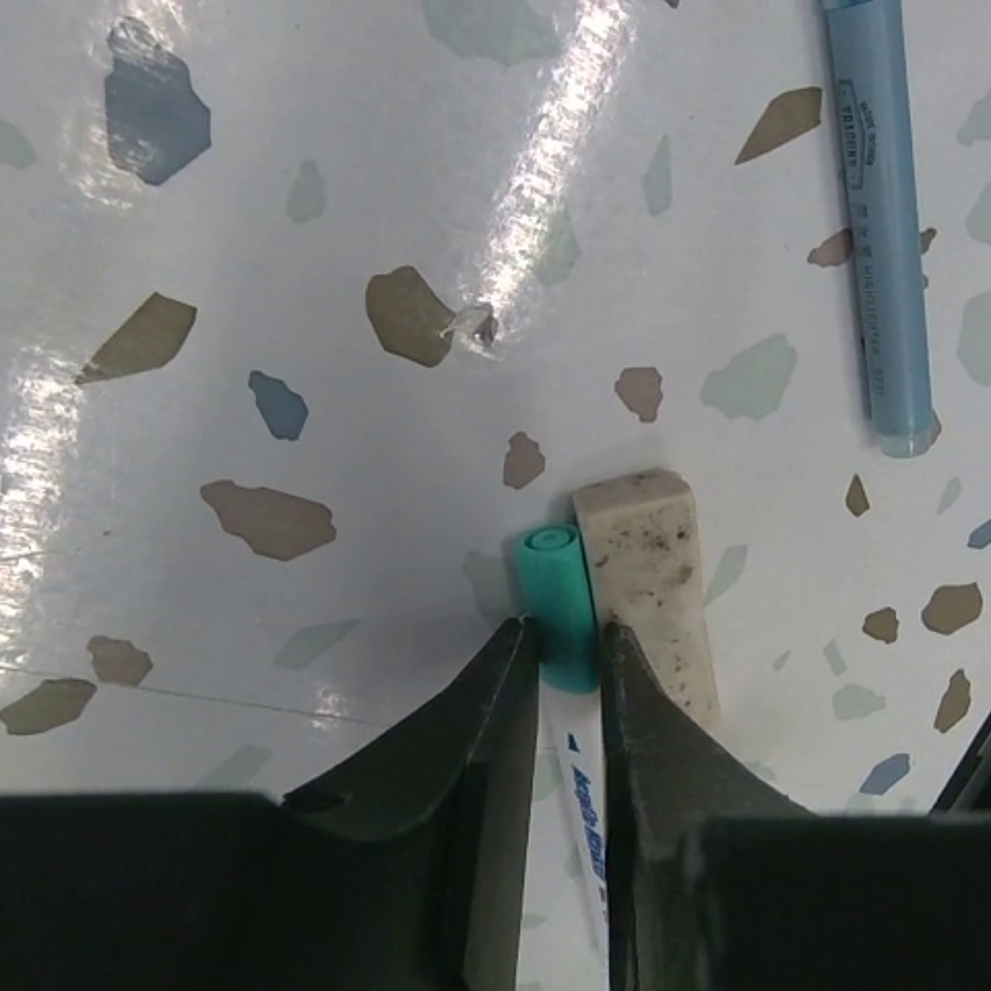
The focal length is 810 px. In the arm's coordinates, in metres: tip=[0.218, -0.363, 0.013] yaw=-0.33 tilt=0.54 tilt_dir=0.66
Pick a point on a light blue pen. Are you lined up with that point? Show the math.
Light blue pen: pixel (868, 42)
Where the gripper would land: (567, 634)
Offset right in the image ≈ 0.052 m
Offset up in the image ≈ 0.098 m
Image right, in the arm's axes = (cos(yaw), sin(yaw)) = (cos(-0.33), sin(-0.33)) = (0.946, -0.324)
Image up, in the arm's axes = (-sin(yaw), cos(yaw)) = (0.324, 0.946)
Move = offset right × image right + offset up × image up = 0.052 × (0.946, -0.324) + 0.098 × (0.324, 0.946) = (0.081, 0.076) m
Goal = tip + move = (0.218, -0.363) + (0.081, 0.076) = (0.299, -0.287) m
Length of the move = √(0.081² + 0.076²) = 0.111 m
Lined up (within 0.02 m)? 0.111 ≥ 0.02, so no
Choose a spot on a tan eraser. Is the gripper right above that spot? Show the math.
Tan eraser: pixel (636, 517)
Where the gripper would land: (567, 634)
Offset right in the image ≈ 0.012 m
Offset up in the image ≈ 0.023 m
Image right, in the arm's axes = (cos(yaw), sin(yaw)) = (cos(-0.33), sin(-0.33)) = (0.946, -0.324)
Image up, in the arm's axes = (-sin(yaw), cos(yaw)) = (0.324, 0.946)
Move = offset right × image right + offset up × image up = 0.012 × (0.946, -0.324) + 0.023 × (0.324, 0.946) = (0.019, 0.018) m
Goal = tip + move = (0.218, -0.363) + (0.019, 0.018) = (0.237, -0.345) m
Length of the move = √(0.019² + 0.018²) = 0.026 m
Lined up (within 0.02 m)? 0.026 ≥ 0.02, so no
